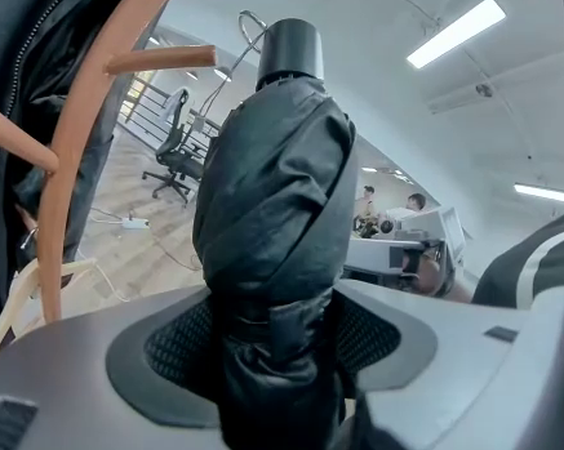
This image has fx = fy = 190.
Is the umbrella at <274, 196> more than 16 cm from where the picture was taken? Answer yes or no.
No.
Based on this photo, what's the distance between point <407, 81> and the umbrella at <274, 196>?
About 391.5 cm.
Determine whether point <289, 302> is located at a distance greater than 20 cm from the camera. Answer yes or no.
No.
